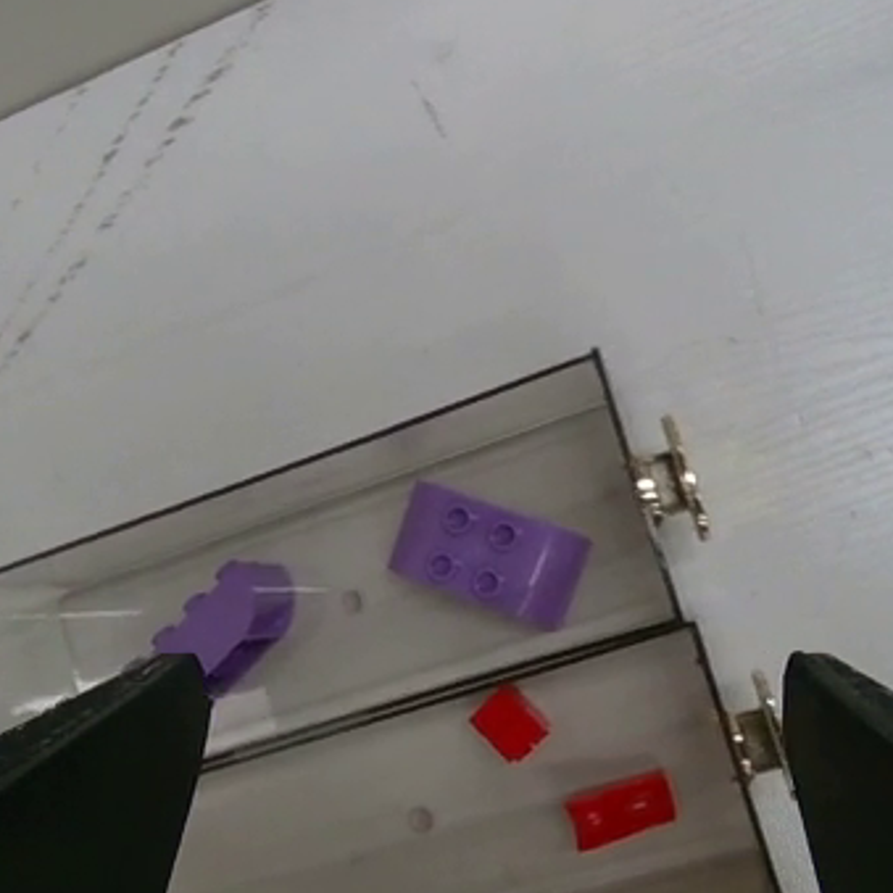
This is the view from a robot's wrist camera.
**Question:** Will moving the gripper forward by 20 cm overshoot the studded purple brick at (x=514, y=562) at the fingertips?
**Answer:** yep

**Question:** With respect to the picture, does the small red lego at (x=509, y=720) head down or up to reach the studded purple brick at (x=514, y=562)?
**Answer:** up

